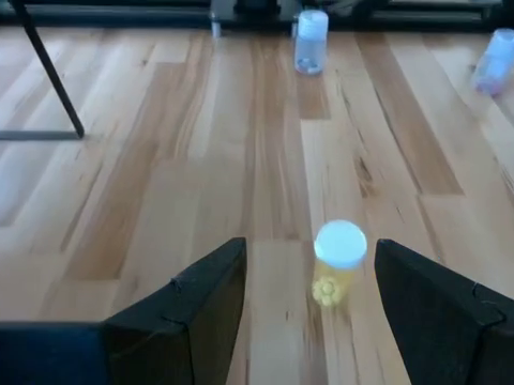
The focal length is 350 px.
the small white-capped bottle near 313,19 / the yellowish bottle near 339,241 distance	28 cm
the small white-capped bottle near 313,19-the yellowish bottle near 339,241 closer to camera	the yellowish bottle
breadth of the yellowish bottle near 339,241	2 cm
